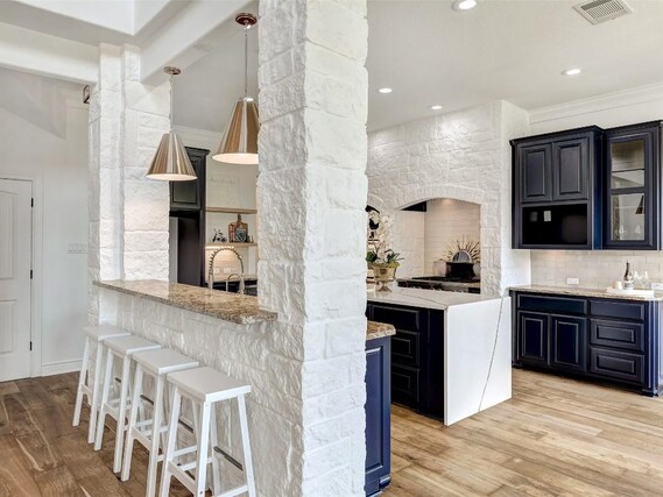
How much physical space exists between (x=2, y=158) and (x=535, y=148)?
5.31 m

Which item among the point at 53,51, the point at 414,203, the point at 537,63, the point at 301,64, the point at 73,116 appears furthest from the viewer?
the point at 414,203

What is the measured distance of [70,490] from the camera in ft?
7.88

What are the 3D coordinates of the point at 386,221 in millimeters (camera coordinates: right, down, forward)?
(490, -240, 4186)

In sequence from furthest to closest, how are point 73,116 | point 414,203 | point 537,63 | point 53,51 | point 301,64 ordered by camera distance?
1. point 414,203
2. point 73,116
3. point 537,63
4. point 53,51
5. point 301,64

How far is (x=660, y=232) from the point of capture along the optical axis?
14.1 ft

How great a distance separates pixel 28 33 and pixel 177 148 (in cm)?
144

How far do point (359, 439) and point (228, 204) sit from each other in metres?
4.79

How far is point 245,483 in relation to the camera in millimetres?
2125

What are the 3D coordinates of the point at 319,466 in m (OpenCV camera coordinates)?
(-0.05, 0.87, 1.86)

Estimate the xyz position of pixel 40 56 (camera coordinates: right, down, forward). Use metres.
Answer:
(-2.13, -1.40, 3.34)

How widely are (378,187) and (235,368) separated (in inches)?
177

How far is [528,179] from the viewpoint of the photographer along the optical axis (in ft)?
16.5

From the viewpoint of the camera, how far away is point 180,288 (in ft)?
10.0

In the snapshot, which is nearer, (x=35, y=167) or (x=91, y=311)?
(x=91, y=311)

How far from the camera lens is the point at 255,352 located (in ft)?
6.78

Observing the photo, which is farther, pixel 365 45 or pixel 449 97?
pixel 449 97

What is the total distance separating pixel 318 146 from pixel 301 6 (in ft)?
1.81

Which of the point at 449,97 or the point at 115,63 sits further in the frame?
the point at 449,97

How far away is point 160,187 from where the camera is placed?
141 inches

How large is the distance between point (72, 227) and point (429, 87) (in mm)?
3892

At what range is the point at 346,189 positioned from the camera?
1954 millimetres

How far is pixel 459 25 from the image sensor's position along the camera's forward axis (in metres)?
3.30
